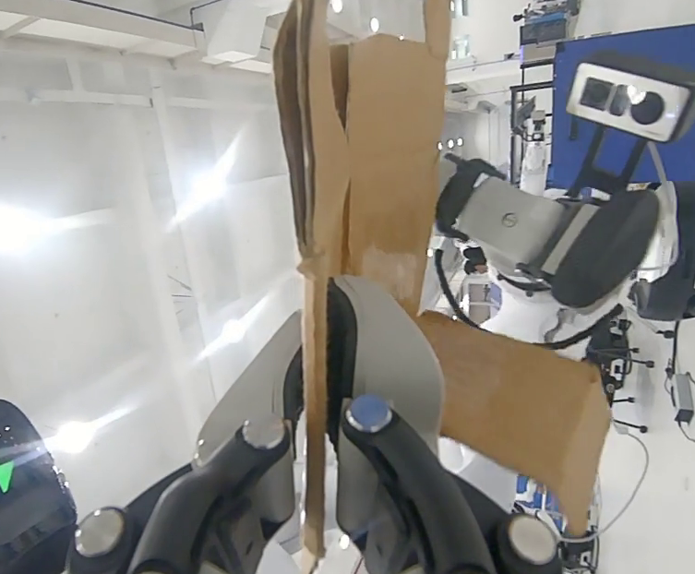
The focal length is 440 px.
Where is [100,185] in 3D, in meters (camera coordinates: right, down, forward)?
(-2.730, -1.171, 4.785)

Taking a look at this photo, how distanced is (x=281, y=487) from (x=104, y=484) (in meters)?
5.616

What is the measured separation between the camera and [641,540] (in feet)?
8.722

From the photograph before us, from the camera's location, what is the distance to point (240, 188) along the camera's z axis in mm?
6112

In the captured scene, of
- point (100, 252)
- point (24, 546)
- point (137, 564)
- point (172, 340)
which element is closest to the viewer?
point (137, 564)

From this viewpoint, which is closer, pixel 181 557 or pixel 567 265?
pixel 181 557

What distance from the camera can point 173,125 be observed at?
5456mm

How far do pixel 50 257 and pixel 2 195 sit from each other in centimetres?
74.4

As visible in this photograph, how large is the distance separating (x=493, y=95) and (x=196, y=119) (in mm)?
4232

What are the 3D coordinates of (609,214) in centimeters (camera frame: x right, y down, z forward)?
(12.1, -3.3, 21.3)

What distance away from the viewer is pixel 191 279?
5.486 m

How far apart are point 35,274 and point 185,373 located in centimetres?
206.1

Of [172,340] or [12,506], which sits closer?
[12,506]

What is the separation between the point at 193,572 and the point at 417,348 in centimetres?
6.2

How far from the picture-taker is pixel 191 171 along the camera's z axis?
5.580 m

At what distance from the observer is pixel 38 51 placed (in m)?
4.314

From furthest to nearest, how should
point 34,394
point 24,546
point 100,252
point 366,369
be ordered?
point 100,252 > point 34,394 > point 24,546 > point 366,369

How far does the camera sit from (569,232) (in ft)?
0.799

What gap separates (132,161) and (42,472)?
531.0 cm

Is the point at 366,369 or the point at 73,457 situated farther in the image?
the point at 73,457

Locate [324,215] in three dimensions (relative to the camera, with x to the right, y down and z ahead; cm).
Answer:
(-0.4, -1.6, 9.9)

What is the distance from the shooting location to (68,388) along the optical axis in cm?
439.7

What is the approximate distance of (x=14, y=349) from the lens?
158.44 inches
